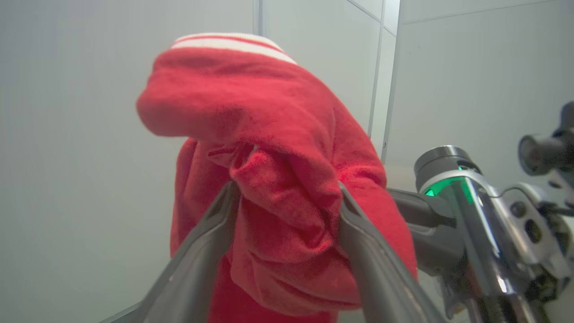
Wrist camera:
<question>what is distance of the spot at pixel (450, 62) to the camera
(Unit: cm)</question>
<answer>It's about 101.3 centimeters away.</answer>
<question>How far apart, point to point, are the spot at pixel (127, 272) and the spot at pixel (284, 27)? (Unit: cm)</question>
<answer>~90.2 centimeters</answer>
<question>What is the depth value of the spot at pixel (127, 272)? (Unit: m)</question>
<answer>It's roughly 0.589 meters from the lens.</answer>
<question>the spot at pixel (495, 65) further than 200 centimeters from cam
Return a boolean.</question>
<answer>false</answer>
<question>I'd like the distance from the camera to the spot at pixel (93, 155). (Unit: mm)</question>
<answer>Depth: 486 millimeters.</answer>
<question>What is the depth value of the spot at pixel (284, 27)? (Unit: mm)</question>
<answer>Maybe 762 millimeters.</answer>
